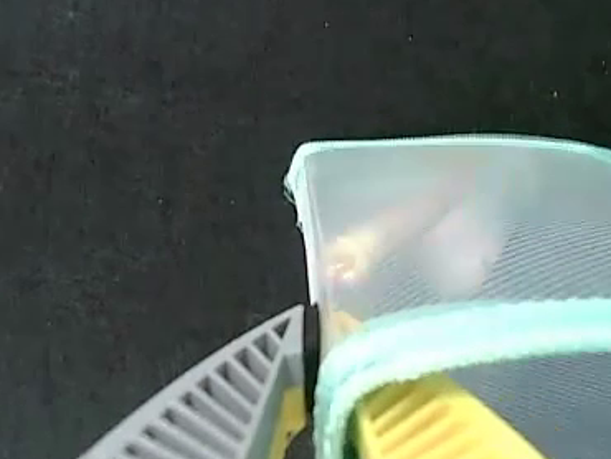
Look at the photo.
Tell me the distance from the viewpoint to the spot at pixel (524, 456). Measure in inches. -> 3.8 inches
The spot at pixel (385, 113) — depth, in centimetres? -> 29.5 centimetres
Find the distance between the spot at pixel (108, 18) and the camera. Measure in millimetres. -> 293 millimetres
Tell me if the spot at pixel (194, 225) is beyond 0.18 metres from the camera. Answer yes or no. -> yes
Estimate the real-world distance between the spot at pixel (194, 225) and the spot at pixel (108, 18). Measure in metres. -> 0.086 metres
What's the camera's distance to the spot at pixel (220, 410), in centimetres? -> 10.9 centimetres
